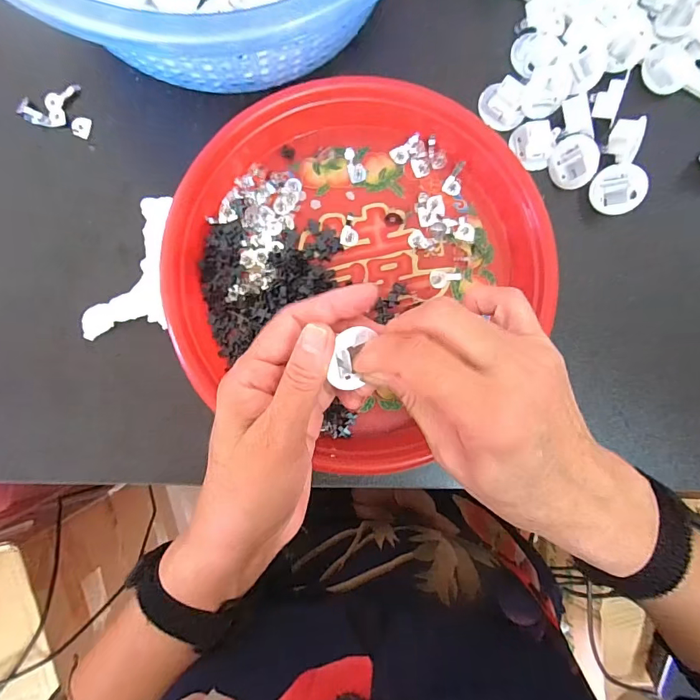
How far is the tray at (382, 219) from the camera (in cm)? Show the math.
Edge pixels: (159, 274), (558, 274)
True span ≈ 25.8 cm
Apparent span = 558 - 159 = 399 px
Focal length ≈ 450 px
Depth = focal length × true span / apparent span = 450 × 25.8 / 399 = 29.1 cm
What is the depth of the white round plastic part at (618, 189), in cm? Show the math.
Edge pixels: (588, 189), (648, 189)
True span ≈ 4.1 cm
Apparent span = 648 - 588 = 60 px
Depth = focal length × true span / apparent span = 450 × 4.1 / 60 = 30.7 cm
